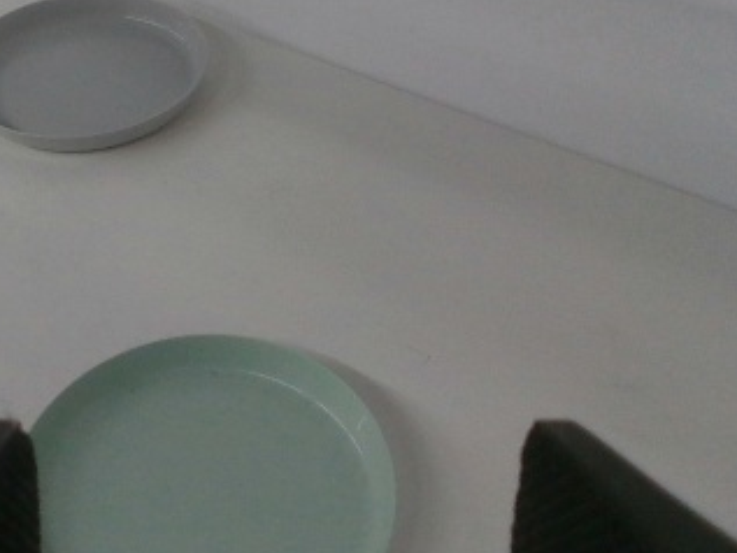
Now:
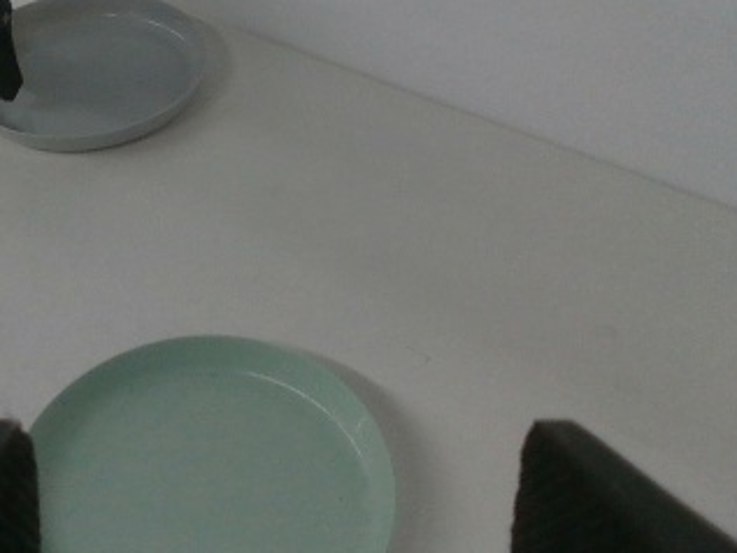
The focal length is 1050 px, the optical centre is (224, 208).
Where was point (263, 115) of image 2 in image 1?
[264, 115]
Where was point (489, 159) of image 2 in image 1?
[489, 159]
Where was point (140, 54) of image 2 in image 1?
[140, 54]
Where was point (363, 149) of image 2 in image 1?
[363, 149]
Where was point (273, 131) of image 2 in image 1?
[273, 131]
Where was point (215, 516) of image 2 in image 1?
[216, 516]
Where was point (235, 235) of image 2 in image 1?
[236, 235]
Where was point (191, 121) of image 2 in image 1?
[192, 122]
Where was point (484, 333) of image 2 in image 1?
[484, 333]
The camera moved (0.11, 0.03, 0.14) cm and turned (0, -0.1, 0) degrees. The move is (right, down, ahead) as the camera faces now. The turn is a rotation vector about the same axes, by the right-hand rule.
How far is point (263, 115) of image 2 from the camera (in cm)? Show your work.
In image 1: (264, 115)
Lens distortion: small
Without the rotation = (264, 115) rotated by (0, 0.1, 0) degrees = (266, 115)
Parallax in x = 266 − 263 = 3 px, too small to triangulate
Estimated depth ≈ 73.3 cm
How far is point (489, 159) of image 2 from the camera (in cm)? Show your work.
In image 1: (489, 159)
Lens distortion: small
Without the rotation = (489, 159) rotated by (0, 0.1, 0) degrees = (491, 159)
Parallax in x = 491 − 489 = 2 px, too small to triangulate
Estimated depth ≈ 68.6 cm
